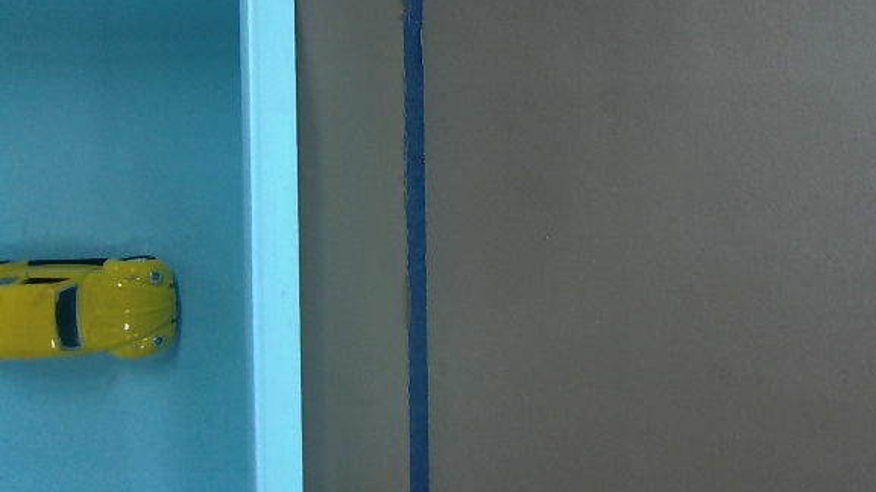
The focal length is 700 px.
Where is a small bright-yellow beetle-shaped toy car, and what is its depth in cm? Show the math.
Pixel: (63, 305)
Edges: (87, 261), (89, 353)
Size in the image = sqrt((89 - 87)^2 + (353 - 261)^2) = 92 px
Real size: about 4.6 cm
Depth = focal length * real size / size in the image = 700 * 4.6 / 92 = 35.0 cm
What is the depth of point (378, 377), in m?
0.369
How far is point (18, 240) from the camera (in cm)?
36.0
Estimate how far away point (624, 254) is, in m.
0.369
